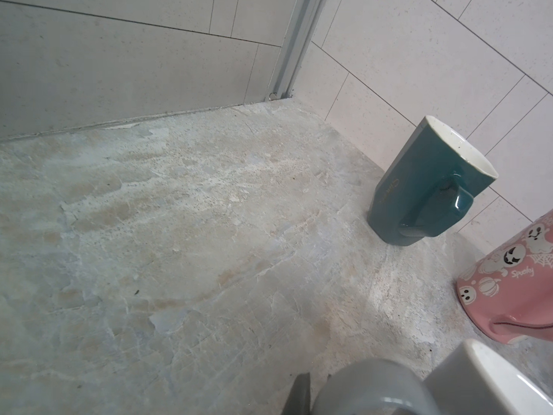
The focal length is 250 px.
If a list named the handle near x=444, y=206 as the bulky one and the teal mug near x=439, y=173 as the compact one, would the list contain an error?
yes
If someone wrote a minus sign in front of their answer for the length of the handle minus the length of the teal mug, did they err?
no
